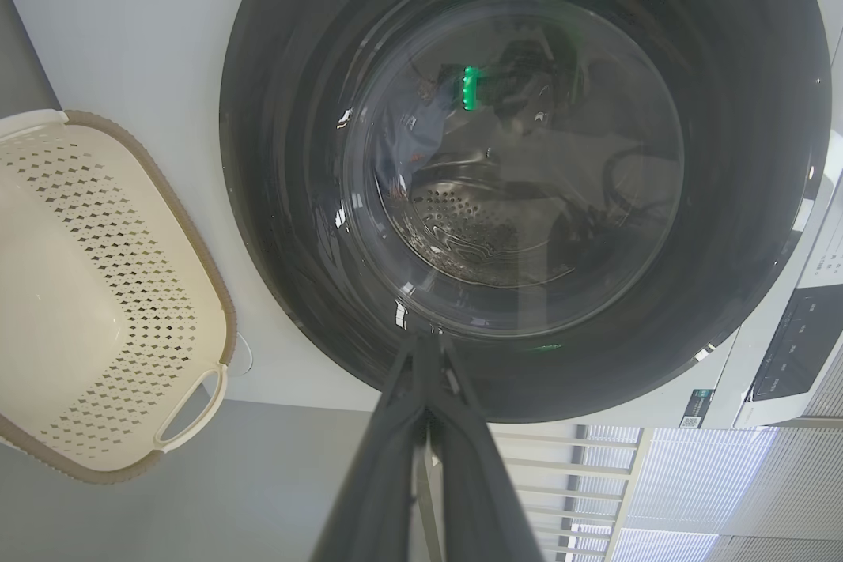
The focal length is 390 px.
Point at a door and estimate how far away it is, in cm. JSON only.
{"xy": [288, 238], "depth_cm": 34.2}
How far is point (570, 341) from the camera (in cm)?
37.1
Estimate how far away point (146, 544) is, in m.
0.460
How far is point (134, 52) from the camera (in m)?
0.325
